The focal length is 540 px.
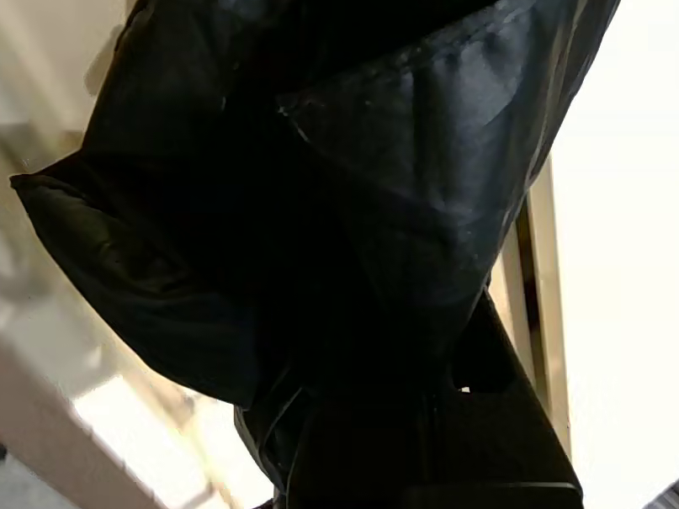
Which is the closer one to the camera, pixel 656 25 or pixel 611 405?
pixel 656 25

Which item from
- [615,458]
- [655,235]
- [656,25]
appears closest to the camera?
[656,25]

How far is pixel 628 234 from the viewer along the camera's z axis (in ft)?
0.876

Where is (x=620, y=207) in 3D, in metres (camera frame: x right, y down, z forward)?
(0.134, -0.023, 0.253)

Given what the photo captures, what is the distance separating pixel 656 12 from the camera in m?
0.206

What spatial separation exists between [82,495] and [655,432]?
0.689m

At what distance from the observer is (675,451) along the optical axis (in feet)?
1.466

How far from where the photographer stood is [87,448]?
2.294 feet

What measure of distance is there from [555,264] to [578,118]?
0.075 m

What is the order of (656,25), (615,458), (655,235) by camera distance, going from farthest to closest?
(615,458), (655,235), (656,25)

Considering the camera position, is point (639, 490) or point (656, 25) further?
point (639, 490)

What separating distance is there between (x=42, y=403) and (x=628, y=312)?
630 mm

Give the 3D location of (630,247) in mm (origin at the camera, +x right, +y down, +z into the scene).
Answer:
(150, -4, 273)

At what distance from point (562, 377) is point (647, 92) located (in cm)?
16.3

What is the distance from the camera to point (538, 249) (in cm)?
25.4

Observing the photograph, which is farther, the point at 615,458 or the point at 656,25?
the point at 615,458

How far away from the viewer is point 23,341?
0.599m

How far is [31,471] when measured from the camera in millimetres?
673

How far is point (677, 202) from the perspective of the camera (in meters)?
0.275

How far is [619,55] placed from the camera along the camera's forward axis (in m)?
0.206

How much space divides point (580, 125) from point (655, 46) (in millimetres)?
44

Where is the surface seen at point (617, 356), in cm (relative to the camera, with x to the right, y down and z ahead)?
(16.7, 6.1, 32.0)
